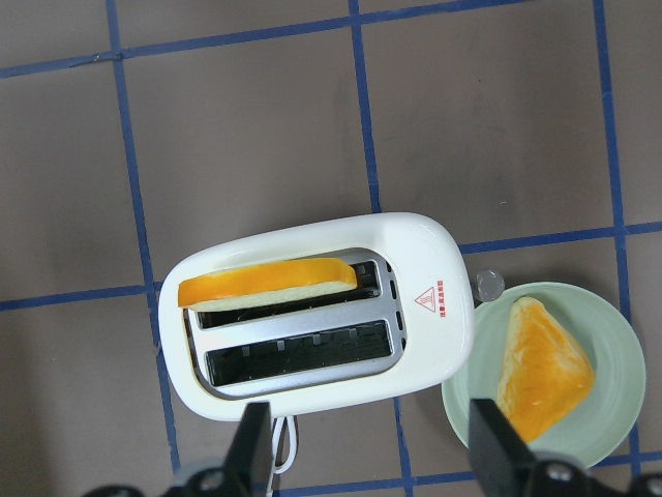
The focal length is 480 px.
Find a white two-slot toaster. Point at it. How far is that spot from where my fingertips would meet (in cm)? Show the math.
Where the fingertips would meet: pixel (369, 423), depth ≈ 16.0 cm
White two-slot toaster: pixel (385, 339), depth ≈ 34.1 cm
Ahead = object depth - fingertip depth = 34.1 - 16.0 = 18.1 cm
Right of the fingertips ≈ 2.5 cm
Down from the fingertips ≈ 0.5 cm
Distance = √(ahead² + right² + down²) = √(18.1² + 2.5² + 0.5²) = 18.3 cm
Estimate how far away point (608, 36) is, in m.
0.46
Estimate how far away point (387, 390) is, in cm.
32.9
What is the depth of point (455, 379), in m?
0.48
